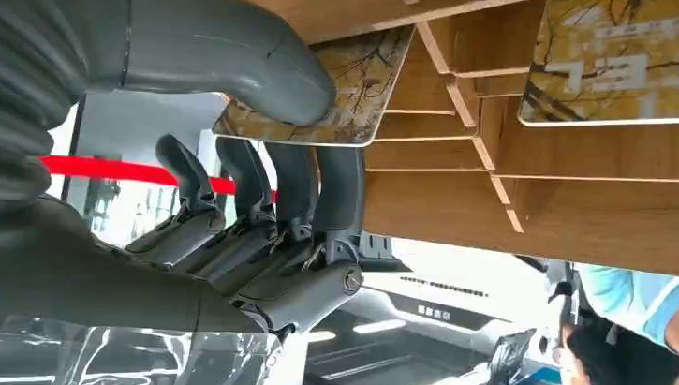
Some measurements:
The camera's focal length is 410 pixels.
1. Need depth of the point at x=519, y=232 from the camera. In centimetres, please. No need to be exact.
roughly 20 centimetres
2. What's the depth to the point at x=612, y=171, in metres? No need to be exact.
roughly 0.14 metres
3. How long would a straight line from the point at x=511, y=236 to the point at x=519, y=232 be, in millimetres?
roughly 4 millimetres
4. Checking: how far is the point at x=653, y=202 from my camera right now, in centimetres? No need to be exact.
roughly 17 centimetres
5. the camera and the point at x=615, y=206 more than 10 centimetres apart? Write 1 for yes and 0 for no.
1
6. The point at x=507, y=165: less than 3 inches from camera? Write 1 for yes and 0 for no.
0
